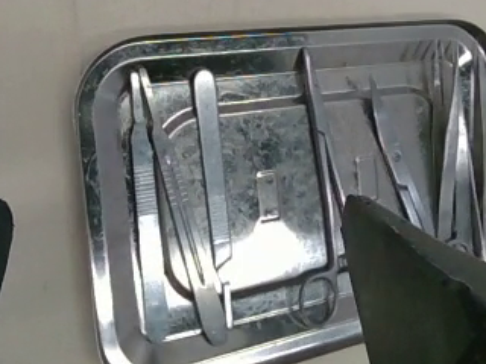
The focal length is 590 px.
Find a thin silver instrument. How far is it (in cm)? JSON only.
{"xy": [205, 88], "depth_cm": 28.2}
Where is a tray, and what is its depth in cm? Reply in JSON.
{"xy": [277, 222], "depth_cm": 29.5}
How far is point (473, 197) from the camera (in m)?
0.34
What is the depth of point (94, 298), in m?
0.26
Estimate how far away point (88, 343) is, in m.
0.26
